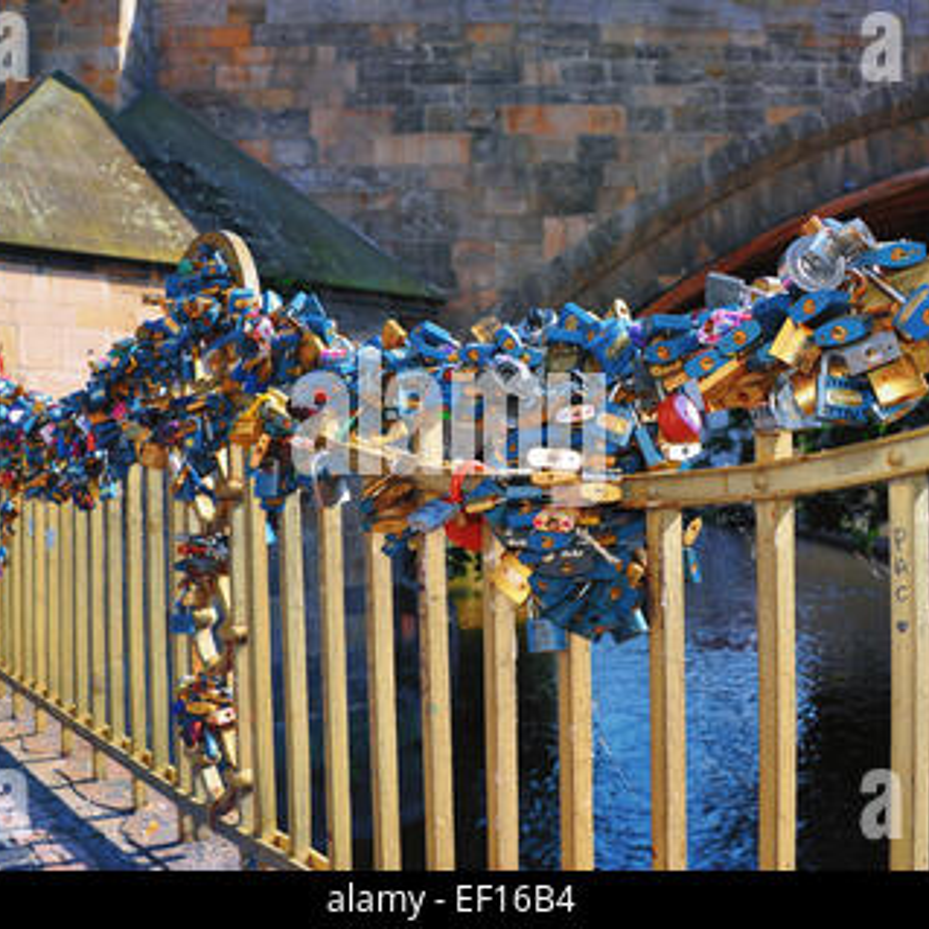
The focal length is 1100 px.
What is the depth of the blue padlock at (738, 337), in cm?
148.2
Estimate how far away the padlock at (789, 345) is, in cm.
141.2
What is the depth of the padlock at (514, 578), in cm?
181.5
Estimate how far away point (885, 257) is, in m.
1.360
